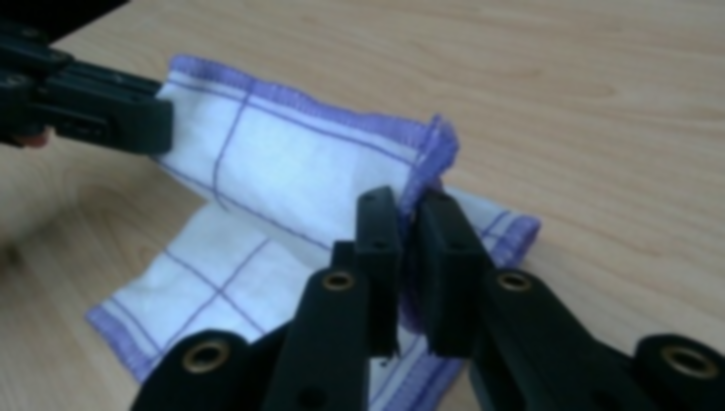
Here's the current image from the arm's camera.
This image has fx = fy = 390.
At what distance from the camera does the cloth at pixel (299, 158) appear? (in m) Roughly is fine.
around 0.12 m
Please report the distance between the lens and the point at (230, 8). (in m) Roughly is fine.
around 0.40 m
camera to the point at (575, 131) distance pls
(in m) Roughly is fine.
around 0.20 m
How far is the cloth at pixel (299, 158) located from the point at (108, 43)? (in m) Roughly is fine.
around 0.41 m
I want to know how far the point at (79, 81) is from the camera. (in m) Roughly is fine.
around 0.14 m
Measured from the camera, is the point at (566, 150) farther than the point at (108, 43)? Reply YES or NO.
NO
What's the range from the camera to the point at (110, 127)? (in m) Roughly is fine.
around 0.14 m
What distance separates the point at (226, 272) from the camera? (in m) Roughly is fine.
around 0.18 m
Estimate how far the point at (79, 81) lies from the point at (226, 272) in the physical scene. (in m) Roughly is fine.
around 0.10 m
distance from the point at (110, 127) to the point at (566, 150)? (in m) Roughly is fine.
around 0.20 m
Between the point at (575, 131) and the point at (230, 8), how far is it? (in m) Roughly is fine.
around 0.36 m
